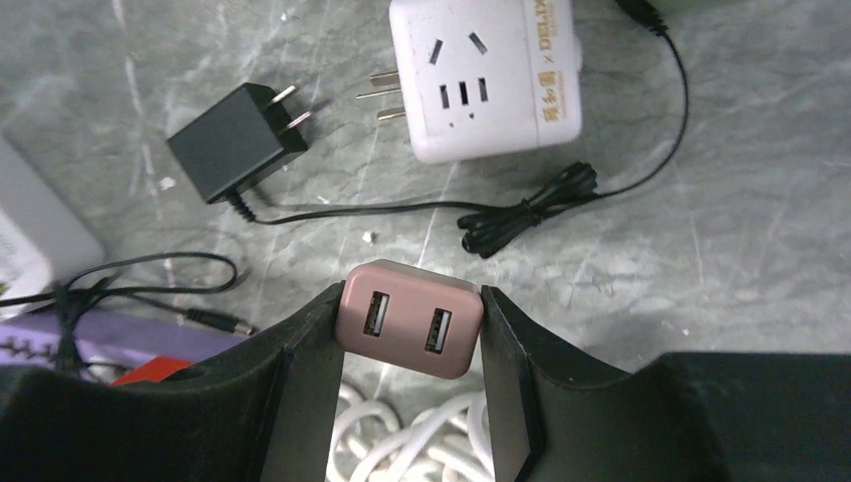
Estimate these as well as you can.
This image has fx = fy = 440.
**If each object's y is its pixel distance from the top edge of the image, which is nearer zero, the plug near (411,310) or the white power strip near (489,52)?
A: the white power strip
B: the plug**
A

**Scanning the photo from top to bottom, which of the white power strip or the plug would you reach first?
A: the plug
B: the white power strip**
B

